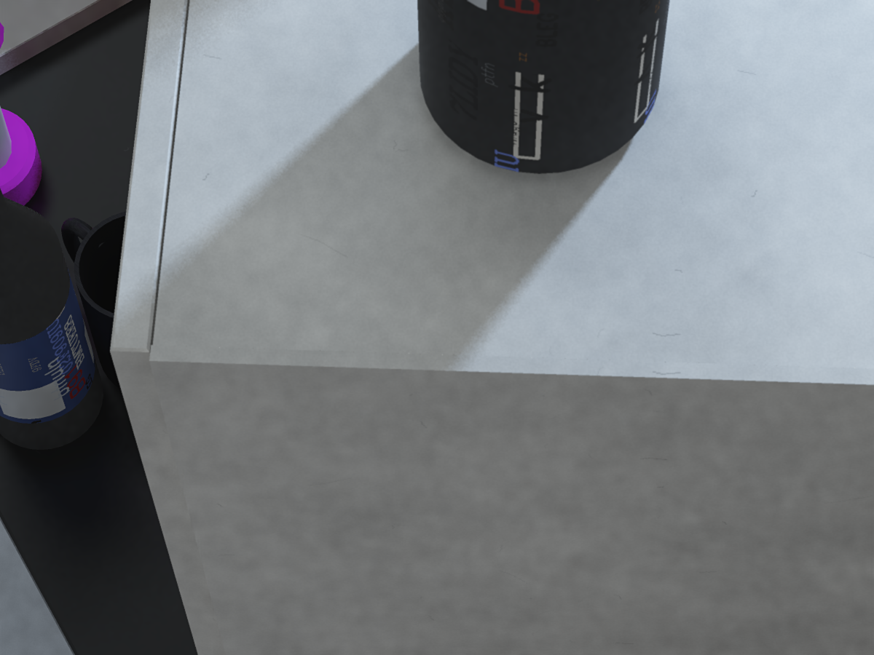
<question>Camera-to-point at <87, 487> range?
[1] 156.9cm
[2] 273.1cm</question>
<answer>[1] 156.9cm</answer>
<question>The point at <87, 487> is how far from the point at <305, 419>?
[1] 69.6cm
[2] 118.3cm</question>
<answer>[1] 69.6cm</answer>
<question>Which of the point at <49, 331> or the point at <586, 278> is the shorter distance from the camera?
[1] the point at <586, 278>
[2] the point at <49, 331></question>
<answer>[1] the point at <586, 278></answer>
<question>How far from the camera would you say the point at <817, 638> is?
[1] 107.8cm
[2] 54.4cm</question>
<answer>[1] 107.8cm</answer>
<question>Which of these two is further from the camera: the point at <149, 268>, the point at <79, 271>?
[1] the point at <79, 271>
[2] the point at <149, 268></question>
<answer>[1] the point at <79, 271></answer>
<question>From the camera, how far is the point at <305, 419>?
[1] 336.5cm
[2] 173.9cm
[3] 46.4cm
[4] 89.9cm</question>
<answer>[4] 89.9cm</answer>
